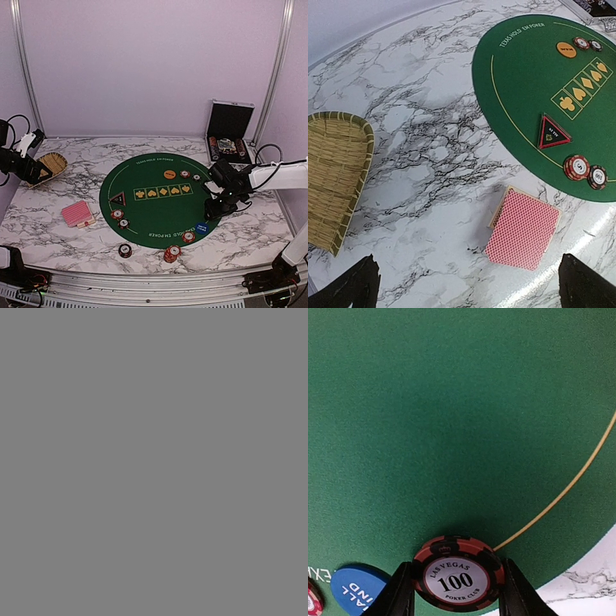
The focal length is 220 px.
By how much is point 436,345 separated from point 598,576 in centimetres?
14.2

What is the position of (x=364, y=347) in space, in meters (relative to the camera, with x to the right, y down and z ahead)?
(-0.041, -0.049, 0.079)

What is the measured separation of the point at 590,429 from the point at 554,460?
0.02 m

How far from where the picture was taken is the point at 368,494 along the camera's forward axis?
3.60 inches

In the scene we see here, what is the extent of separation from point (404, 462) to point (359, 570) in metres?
0.07

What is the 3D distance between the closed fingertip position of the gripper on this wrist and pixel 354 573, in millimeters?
55

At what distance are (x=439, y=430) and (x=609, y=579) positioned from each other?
0.419 feet

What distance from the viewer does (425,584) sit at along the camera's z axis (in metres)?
0.08

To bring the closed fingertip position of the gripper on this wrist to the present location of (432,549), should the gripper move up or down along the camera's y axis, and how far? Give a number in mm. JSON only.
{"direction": "up", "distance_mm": 18}

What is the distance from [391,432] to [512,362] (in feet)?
0.18

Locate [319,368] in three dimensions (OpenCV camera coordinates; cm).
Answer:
(-6.6, -4.3, 8.1)

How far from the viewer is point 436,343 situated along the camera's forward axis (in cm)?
7.8

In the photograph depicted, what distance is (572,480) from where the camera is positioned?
0.09m

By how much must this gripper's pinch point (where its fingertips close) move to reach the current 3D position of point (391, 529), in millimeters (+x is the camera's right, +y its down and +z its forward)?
(-30, -20, 0)

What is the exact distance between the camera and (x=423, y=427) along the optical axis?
0.09 meters

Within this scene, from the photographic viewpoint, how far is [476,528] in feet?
0.30

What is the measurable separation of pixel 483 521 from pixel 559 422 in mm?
51

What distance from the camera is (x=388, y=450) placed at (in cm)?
8.7

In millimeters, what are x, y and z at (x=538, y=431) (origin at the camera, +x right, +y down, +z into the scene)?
(30, -12, 83)

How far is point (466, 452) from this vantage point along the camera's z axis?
0.09m

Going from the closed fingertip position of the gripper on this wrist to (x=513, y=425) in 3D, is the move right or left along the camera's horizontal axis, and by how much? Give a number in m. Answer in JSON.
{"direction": "right", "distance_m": 0.022}

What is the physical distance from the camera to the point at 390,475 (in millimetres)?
89
